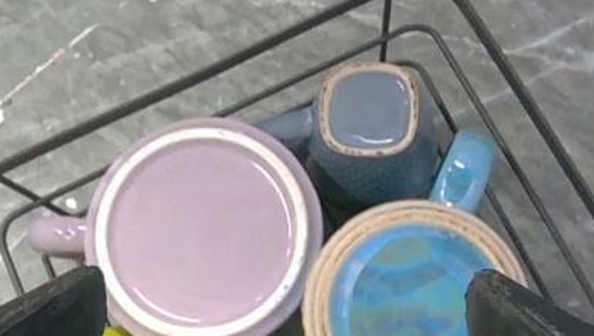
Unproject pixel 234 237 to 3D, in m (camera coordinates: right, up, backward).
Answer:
(-0.026, -0.030, -0.280)

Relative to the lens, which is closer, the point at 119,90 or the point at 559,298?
the point at 559,298

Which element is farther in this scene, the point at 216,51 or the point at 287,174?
the point at 216,51

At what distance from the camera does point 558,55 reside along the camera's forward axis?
15.96 inches

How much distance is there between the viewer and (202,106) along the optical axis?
0.414m

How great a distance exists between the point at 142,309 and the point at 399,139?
0.128 metres

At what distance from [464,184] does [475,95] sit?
14.9 centimetres

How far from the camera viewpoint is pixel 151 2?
0.435 m

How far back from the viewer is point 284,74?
0.414m

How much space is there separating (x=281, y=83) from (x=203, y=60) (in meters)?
0.052

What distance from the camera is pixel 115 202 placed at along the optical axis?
285 millimetres

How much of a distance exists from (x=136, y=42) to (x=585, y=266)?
304 mm

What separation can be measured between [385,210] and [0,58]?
302 mm

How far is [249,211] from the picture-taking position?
28.2 cm

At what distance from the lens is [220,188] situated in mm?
286

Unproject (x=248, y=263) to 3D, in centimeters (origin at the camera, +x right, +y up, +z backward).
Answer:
(-2.0, -4.0, -27.6)

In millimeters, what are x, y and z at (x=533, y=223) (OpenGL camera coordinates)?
(137, -32, -379)

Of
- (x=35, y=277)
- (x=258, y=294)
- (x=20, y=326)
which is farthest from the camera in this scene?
(x=35, y=277)

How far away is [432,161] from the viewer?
0.962ft

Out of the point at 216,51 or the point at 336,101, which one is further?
the point at 216,51

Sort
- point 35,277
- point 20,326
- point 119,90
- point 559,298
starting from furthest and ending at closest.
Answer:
point 119,90, point 35,277, point 559,298, point 20,326

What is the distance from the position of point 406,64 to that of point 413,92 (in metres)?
0.128

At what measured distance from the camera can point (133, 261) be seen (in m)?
0.279
